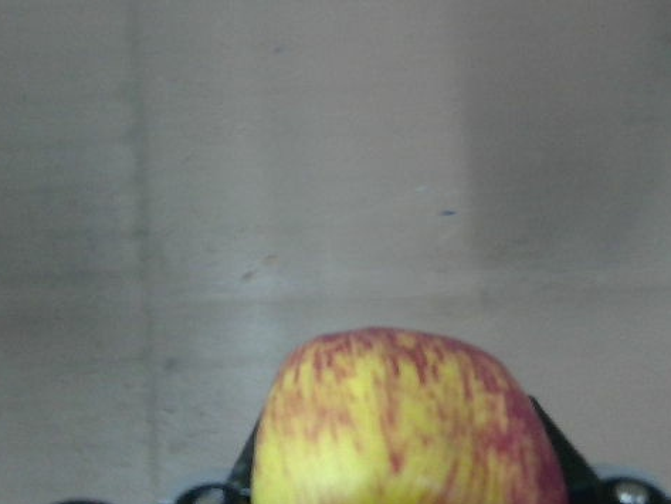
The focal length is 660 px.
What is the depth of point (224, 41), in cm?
28.4
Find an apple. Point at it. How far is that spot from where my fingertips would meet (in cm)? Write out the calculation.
Where the fingertips would meet: at (399, 432), depth ~ 16.0 cm
Apple: at (393, 430), depth ~ 11.4 cm
Ahead = object depth - fingertip depth = 11.4 - 16.0 = -4.6 cm
Right of the fingertips ~ -0.5 cm
Down from the fingertips ~ -1.7 cm
Straight-line distance = sqrt(ahead**2 + right**2 + down**2) = sqrt((-4.6)**2 + (-0.5)**2 + (-1.7)**2) = 4.9 cm
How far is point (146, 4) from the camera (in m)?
0.284
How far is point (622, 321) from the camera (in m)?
0.289
